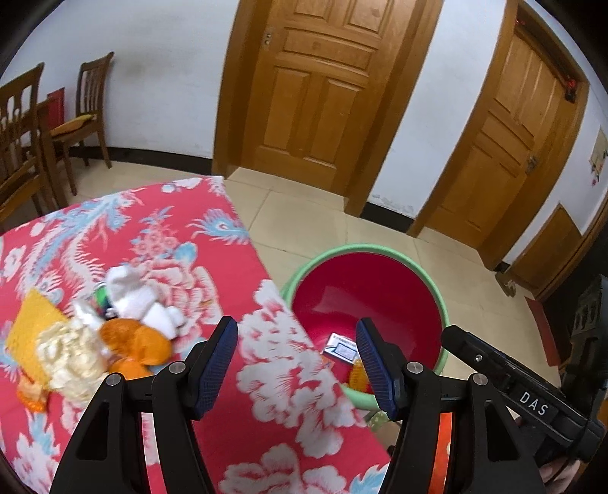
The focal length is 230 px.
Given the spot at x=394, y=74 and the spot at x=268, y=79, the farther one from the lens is the spot at x=268, y=79.
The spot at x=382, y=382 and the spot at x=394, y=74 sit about 1.44 m from each other.
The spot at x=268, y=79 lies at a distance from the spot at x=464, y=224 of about 1.74 m.
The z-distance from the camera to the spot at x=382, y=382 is 0.08 m.
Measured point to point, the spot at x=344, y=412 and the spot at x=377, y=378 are 0.13 m apart.
